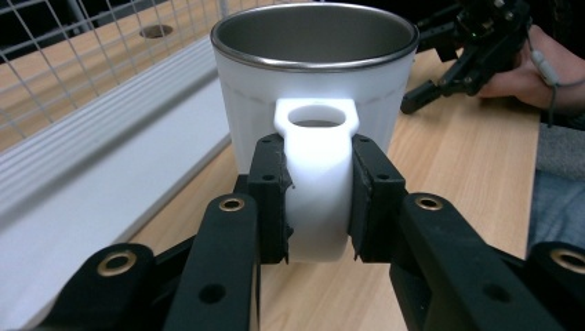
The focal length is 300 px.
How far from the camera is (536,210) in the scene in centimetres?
31.0

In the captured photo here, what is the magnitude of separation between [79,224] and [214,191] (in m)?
0.10

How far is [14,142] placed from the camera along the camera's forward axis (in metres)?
0.28

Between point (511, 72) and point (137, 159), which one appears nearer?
point (137, 159)

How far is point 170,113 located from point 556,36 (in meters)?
0.39

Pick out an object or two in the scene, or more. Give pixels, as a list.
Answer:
- mug (313, 88)

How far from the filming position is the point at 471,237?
0.06m

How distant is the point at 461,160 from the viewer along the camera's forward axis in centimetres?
28.1

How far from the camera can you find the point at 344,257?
0.21 metres

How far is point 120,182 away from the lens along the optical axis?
236 millimetres

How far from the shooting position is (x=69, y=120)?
0.924 ft

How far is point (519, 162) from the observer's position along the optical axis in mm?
282

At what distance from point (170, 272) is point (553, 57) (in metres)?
0.37

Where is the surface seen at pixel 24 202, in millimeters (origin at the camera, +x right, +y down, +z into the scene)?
(-199, 28, 221)

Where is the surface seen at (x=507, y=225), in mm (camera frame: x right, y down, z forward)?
(171, 48, 234)

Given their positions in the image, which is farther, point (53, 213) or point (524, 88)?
point (524, 88)

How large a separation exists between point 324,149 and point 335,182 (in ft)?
0.03

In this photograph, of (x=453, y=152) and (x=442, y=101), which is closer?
(x=453, y=152)
